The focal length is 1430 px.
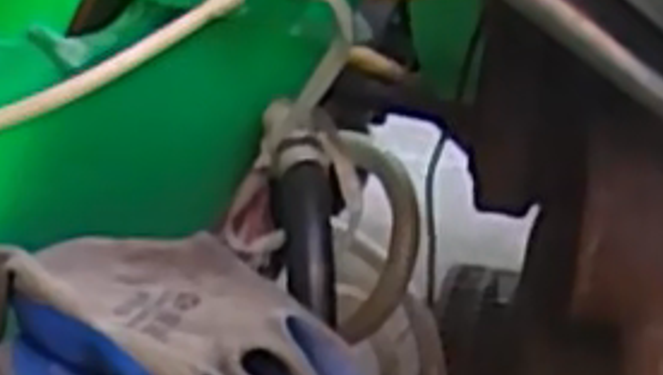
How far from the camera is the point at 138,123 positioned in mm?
729

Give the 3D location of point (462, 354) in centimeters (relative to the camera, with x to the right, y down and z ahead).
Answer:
(9.3, 11.9, 101.5)

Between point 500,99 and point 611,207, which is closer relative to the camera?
point 611,207

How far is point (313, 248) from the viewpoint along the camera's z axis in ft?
2.493

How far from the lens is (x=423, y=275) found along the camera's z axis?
100.1 cm

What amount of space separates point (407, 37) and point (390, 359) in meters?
0.512

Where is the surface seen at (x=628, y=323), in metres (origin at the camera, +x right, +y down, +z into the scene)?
(0.168, 0.077, 0.807)

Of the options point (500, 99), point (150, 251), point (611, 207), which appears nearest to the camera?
point (150, 251)

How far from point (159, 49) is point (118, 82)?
0.025m

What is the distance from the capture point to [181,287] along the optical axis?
0.545 meters

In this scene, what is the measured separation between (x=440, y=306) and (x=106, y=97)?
1.282ft

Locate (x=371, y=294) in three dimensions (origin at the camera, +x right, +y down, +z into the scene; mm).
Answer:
(29, 78, 1036)

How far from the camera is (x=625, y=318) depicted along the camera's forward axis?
81.5 centimetres

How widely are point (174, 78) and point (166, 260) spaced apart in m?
0.180

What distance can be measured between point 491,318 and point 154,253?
1.602ft

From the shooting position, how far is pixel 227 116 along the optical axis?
76.0 cm

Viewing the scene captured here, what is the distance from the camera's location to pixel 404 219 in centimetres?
100.9

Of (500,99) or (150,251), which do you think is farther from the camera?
(500,99)

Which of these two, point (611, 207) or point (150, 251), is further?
point (611, 207)

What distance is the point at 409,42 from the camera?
1.557 m

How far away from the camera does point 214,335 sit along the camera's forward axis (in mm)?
519

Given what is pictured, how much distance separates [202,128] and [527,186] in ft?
0.880

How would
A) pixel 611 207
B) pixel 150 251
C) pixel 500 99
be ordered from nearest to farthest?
pixel 150 251, pixel 611 207, pixel 500 99
